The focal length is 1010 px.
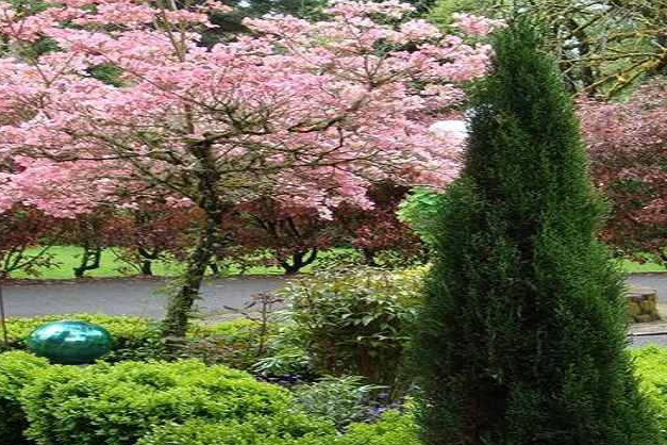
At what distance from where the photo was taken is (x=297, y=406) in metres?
4.26

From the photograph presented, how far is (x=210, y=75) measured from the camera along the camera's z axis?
5.55m

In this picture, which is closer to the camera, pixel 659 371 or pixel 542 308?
pixel 542 308

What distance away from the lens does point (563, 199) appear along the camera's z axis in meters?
2.57

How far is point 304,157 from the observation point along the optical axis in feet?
21.1

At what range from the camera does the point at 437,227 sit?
8.58 feet

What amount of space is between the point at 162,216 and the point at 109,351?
886 cm

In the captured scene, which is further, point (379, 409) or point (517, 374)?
point (379, 409)

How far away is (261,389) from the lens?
4.30 meters

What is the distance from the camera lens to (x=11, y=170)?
35.1 feet

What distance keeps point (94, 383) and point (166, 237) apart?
1062 centimetres

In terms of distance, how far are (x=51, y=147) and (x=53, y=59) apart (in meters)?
0.64

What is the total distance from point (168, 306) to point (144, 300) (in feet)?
18.0

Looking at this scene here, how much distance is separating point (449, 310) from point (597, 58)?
12.5 m

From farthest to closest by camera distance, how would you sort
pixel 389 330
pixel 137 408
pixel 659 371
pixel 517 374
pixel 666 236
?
pixel 666 236 → pixel 389 330 → pixel 659 371 → pixel 137 408 → pixel 517 374

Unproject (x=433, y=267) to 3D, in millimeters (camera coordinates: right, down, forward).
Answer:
(261, 118, 2648)

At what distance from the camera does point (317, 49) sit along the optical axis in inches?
237

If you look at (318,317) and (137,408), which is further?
(318,317)

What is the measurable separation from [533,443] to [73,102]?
4.14 m

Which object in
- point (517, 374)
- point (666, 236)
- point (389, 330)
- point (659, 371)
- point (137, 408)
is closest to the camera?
point (517, 374)

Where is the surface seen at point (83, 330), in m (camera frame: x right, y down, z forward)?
(-1.41, 0.61, 5.68)

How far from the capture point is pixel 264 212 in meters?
15.4

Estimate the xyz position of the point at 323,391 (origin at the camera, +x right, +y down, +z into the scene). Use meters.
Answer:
(-0.04, 0.75, 4.49)
